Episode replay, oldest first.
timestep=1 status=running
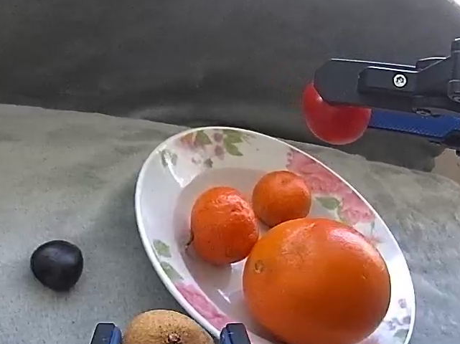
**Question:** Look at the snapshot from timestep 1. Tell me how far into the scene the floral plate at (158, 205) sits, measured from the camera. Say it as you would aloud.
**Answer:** Twenty-three centimetres

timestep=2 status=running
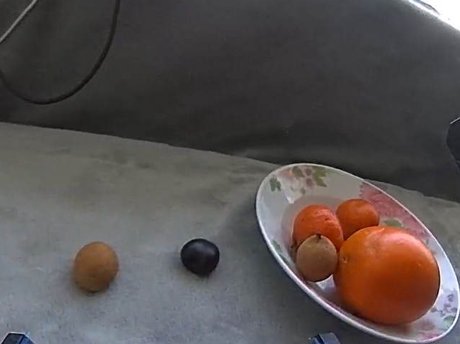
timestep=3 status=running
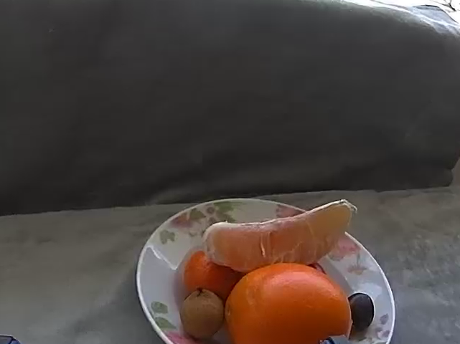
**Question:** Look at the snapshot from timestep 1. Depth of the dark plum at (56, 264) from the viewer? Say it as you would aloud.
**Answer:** Nineteen centimetres

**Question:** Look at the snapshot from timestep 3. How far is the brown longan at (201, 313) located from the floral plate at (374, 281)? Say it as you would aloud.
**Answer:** Fourteen centimetres

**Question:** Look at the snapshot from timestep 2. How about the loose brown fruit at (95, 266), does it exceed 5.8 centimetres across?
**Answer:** Nope

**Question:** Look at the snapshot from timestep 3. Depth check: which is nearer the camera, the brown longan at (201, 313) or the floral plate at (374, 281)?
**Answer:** The brown longan

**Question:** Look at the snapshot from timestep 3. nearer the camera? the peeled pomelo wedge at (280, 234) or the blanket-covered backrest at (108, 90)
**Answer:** The peeled pomelo wedge

